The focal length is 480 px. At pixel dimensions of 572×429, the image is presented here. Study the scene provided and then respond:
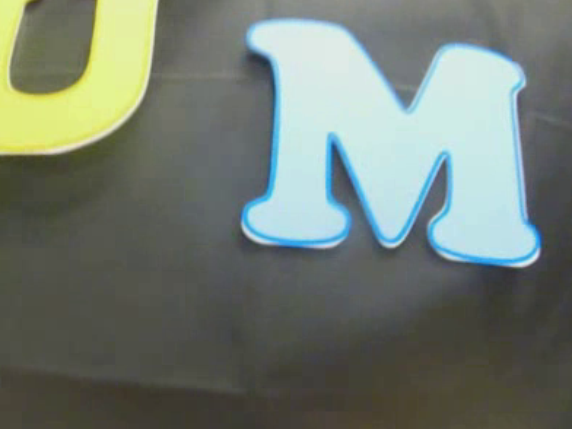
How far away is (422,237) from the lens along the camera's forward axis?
580 mm

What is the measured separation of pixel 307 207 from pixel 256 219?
6.4 cm

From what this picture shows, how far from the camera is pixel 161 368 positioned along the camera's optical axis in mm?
508

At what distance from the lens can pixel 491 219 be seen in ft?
1.97

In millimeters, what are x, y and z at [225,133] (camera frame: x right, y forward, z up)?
(-69, 560, 112)

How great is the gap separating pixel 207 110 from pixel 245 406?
41.3cm

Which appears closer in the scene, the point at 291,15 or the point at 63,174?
the point at 63,174

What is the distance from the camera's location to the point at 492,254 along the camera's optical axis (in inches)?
23.50

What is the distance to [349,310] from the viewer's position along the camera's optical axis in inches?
21.88

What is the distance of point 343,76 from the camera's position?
594 millimetres

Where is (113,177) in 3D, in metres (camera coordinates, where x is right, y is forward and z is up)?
(-0.200, 0.523, 0.054)

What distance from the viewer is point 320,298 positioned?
1.809 ft

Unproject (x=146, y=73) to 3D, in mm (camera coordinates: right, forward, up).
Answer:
(-165, 561, 211)

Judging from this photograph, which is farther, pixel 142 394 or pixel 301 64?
pixel 301 64

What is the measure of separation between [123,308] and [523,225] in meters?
0.56

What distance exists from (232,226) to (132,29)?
1.097 feet

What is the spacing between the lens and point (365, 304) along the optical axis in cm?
56.0

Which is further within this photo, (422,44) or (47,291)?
(422,44)

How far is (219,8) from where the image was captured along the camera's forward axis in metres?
0.60

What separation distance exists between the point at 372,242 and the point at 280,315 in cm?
15.1

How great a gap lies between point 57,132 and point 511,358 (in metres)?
0.71
